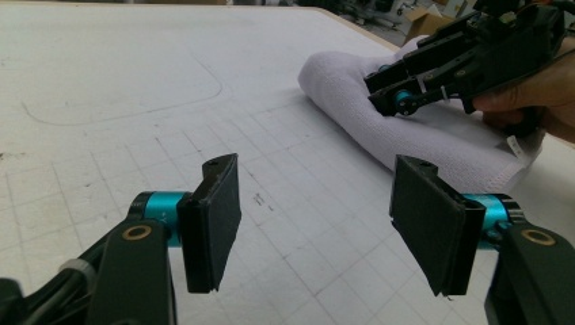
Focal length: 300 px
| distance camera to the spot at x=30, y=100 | 0.203 m |
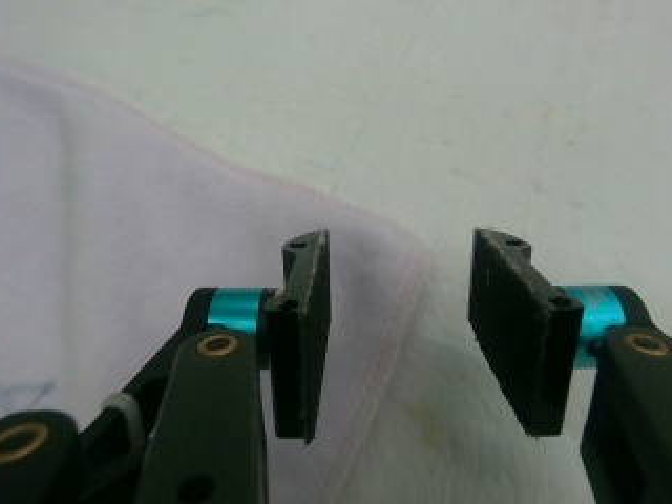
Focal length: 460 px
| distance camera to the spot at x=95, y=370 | 0.120 m |
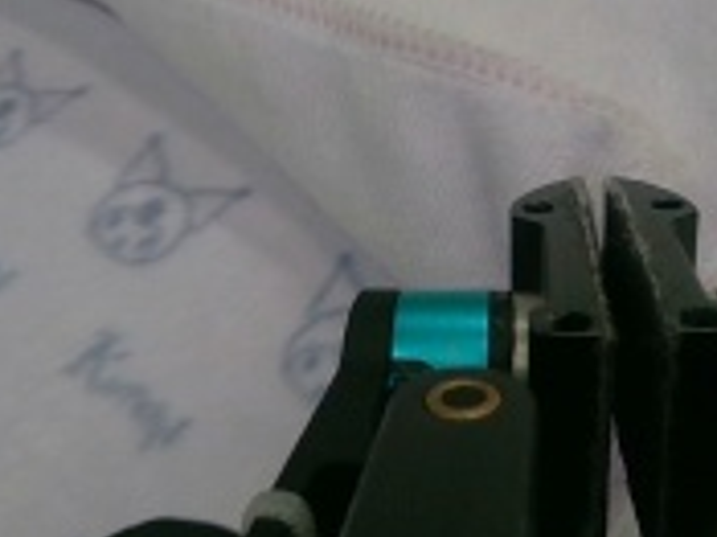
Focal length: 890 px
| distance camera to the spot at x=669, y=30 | 0.140 m |
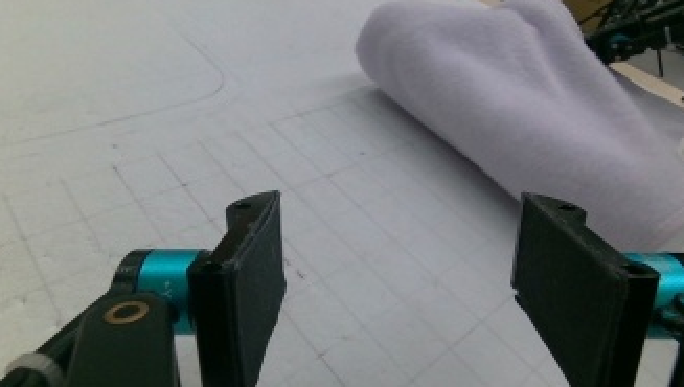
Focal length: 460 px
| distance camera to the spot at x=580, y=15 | 2.481 m |
